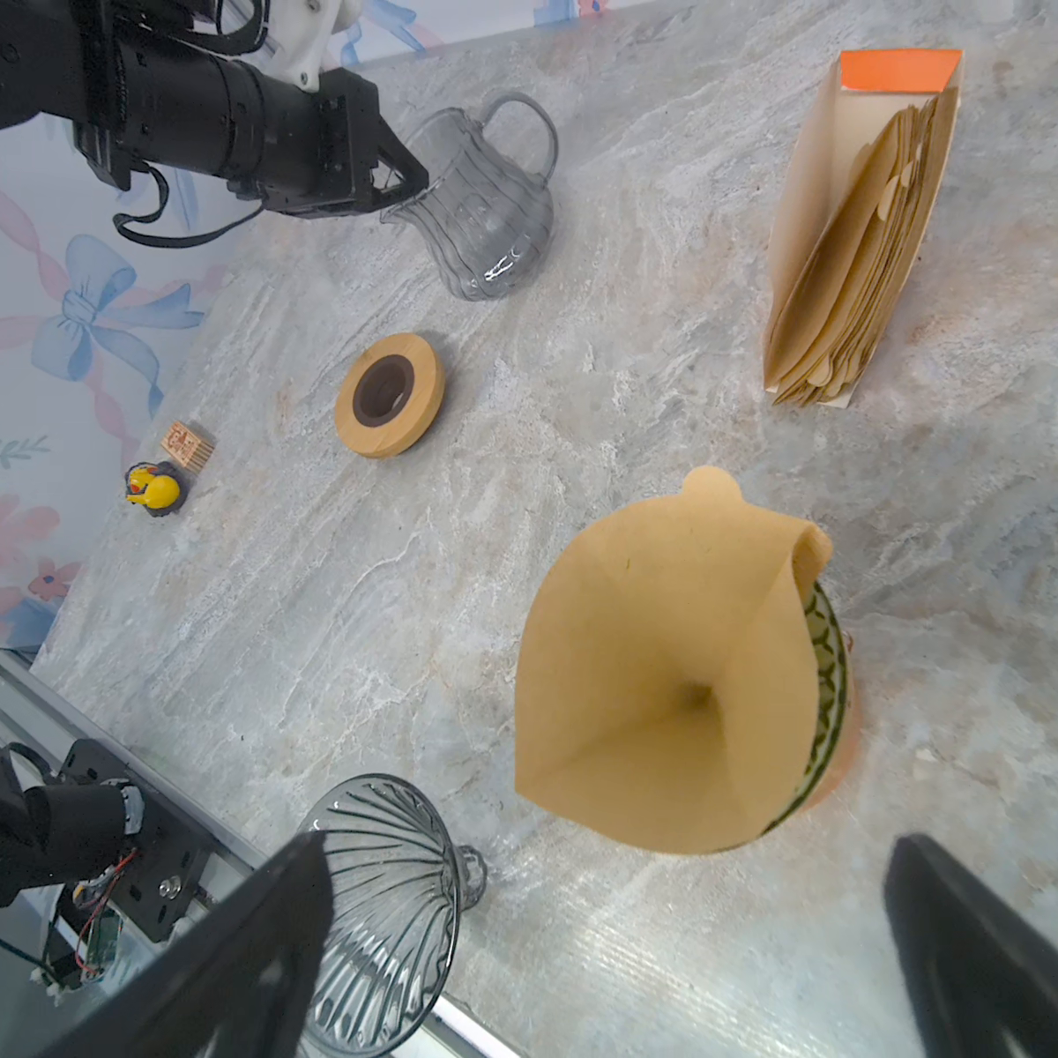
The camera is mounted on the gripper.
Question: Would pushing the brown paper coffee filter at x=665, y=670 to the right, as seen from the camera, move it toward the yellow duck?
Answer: no

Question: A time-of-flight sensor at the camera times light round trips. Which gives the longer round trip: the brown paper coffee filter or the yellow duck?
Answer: the yellow duck

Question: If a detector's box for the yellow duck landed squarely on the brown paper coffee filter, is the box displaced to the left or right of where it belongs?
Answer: right

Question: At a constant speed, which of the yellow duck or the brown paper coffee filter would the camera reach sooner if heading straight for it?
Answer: the brown paper coffee filter

